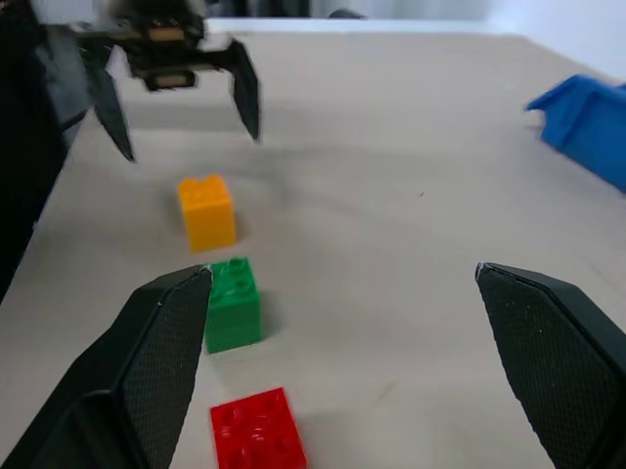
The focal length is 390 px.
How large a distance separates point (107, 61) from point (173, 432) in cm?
22.7

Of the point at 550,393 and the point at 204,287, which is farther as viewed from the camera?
the point at 204,287

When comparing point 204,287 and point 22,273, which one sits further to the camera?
point 22,273

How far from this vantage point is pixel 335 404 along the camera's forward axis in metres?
0.176

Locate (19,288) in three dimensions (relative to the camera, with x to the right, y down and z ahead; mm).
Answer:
(-167, 32, 221)

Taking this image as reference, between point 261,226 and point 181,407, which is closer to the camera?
point 181,407

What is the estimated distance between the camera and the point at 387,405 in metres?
0.175

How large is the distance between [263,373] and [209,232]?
100 millimetres

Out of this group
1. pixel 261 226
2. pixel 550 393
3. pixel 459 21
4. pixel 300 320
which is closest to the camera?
pixel 550 393

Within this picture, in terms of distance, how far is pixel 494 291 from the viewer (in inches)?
3.70

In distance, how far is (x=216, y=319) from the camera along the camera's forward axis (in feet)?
0.593

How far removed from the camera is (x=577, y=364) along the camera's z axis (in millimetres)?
66

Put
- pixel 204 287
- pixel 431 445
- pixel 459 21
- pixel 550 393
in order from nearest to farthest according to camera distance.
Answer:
pixel 550 393 → pixel 204 287 → pixel 431 445 → pixel 459 21

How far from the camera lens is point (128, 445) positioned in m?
0.060

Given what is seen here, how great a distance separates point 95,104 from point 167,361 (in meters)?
0.211

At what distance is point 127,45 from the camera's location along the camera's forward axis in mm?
229

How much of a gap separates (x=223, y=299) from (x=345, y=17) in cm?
82.9

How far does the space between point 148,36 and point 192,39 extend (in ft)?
0.083

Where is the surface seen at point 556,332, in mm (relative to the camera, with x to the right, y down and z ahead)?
(46, 18, 71)

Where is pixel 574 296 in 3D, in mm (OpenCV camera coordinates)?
(51, 12, 74)

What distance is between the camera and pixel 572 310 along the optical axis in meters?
0.070

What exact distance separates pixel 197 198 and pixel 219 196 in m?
0.014

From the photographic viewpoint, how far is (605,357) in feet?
0.199
